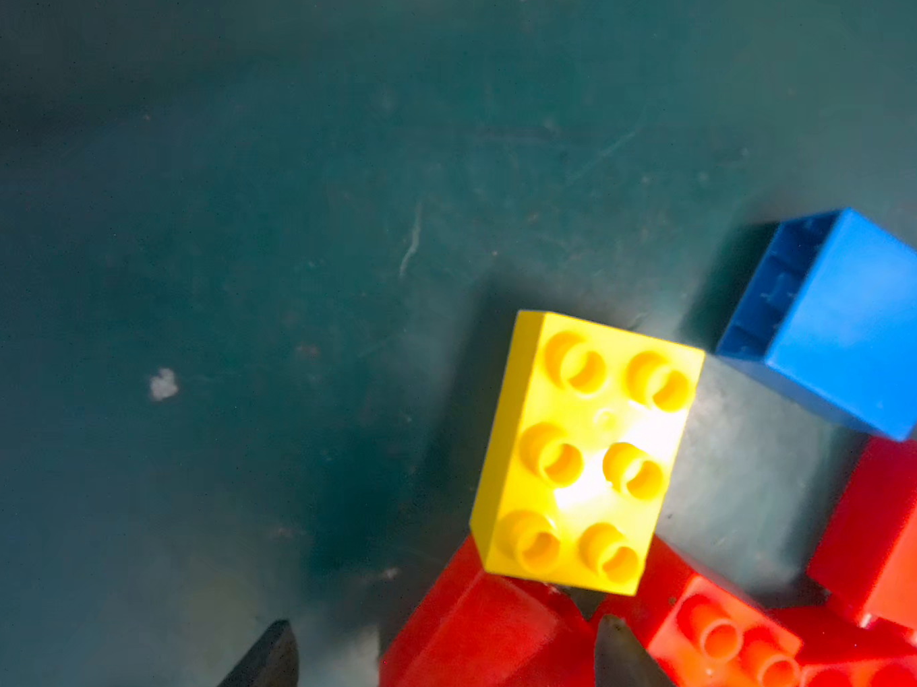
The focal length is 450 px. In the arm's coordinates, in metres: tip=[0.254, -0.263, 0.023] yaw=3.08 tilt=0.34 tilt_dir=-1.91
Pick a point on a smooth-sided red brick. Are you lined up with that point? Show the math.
Smooth-sided red brick: at (469, 652)
Where the gripper would land: (446, 607)
Offset right in the picture: about 0.004 m
Offset up in the picture: about -0.006 m
Picture right, in the arm's axes = (cos(yaw), sin(yaw)) = (cos(3.08), sin(3.08)) = (-0.998, 0.062)
Picture up, in the arm's axes = (-sin(yaw), cos(yaw)) = (-0.062, -0.998)
Move = offset right * picture right + offset up * picture up = 0.004 * (-0.998, 0.062) + (-0.006) * (-0.062, -0.998) = (-0.004, 0.006) m
Target = tip + move = (0.254, -0.263) + (-0.004, 0.006) = (0.250, -0.257) m
Distance to move = sqrt((-0.004)^2 + 0.006^2) = 0.007 m
Lined up (within 0.02 m)? 0.007 < 0.02, so yes
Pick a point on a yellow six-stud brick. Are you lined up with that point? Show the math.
Yellow six-stud brick: at (586, 452)
Where the gripper would land: (446, 607)
Offset right in the picture: about 0.026 m
Offset up in the picture: about 0.034 m
Picture right, in the arm's axes = (cos(yaw), sin(yaw)) = (cos(3.08), sin(3.08)) = (-0.998, 0.062)
Picture up, in the arm's axes = (-sin(yaw), cos(yaw)) = (-0.062, -0.998)
Move = offset right * picture right + offset up * picture up = 0.026 * (-0.998, 0.062) + 0.034 * (-0.062, -0.998) = (-0.028, -0.032) m
Target = tip + move = (0.254, -0.263) + (-0.028, -0.032) = (0.226, -0.295) m
Distance to move = sqrt((-0.028)^2 + (-0.032)^2) = 0.043 m
Lined up (within 0.02 m)? 0.043 >= 0.02, so no
